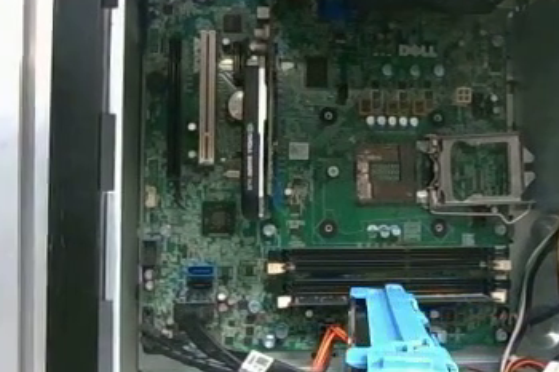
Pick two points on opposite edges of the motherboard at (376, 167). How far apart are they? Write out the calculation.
Real span: about 24.6 cm
Endpoints: (143, 164), (523, 170)
Span in pixels = sqrt((523 - 143)^2 + (170 - 164)^2) = 380 px
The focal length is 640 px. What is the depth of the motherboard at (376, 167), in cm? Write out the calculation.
Distance = focal length * real span / span in pixels = 640 * 24.6 / 380 = 41.4 cm
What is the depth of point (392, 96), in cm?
42.9
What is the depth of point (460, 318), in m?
0.43
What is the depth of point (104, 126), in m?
0.26
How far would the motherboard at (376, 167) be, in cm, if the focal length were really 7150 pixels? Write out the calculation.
Distance = focal length * real span / span in pixels = 7150 * 24.6 / 380 = 462.9 cm
